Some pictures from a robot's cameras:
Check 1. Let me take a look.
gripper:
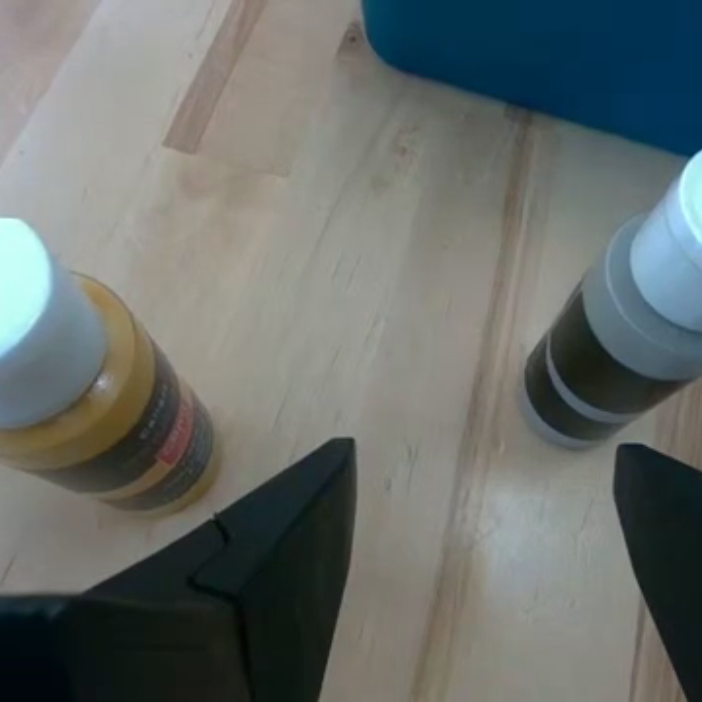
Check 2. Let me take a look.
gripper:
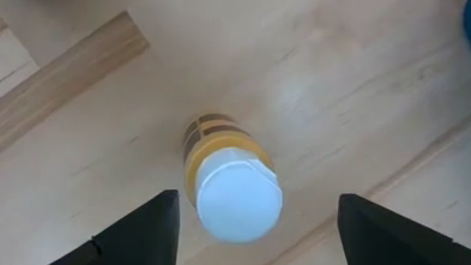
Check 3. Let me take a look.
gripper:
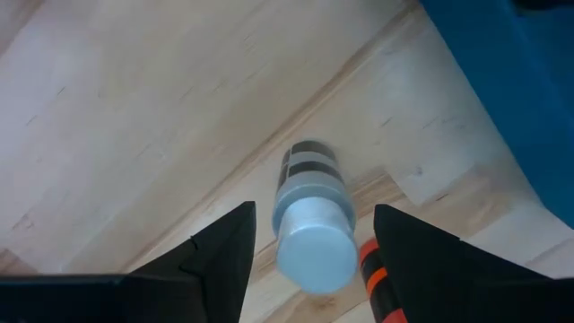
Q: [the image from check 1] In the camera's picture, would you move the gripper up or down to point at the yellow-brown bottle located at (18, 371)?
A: up
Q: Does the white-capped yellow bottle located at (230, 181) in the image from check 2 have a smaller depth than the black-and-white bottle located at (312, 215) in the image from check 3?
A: no
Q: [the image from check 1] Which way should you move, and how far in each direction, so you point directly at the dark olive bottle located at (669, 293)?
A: right 0.03 m, up 0.03 m
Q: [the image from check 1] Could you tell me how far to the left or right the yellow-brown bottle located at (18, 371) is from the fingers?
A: left 0.07 m
